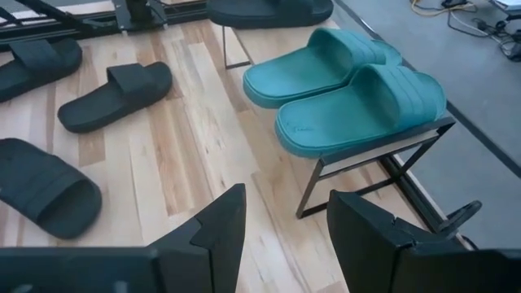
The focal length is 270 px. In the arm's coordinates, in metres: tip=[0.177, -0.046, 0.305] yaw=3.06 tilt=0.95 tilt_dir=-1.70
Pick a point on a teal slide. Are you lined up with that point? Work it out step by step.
Teal slide: pixel (313, 70)
Going straight down, the gripper lands at: (252, 285)
Gap right in the picture: about 0.078 m
Gap up in the picture: about 0.271 m
Picture right, in the arm's axes = (cos(yaw), sin(yaw)) = (cos(3.06), sin(3.06)) = (-0.997, 0.082)
Picture up, in the arm's axes = (-sin(yaw), cos(yaw)) = (-0.082, -0.997)
Move = gap right * picture right + gap up * picture up = 0.078 * (-0.997, 0.082) + 0.271 * (-0.082, -0.997) = (-0.100, -0.264) m
Goal = tip + move = (0.177, -0.046) + (-0.100, -0.264) = (0.077, -0.310) m
Distance to move = sqrt((-0.100)^2 + (-0.264)^2) = 0.282 m
Lined up (within 0.02 m)? 0.282 >= 0.02, so no
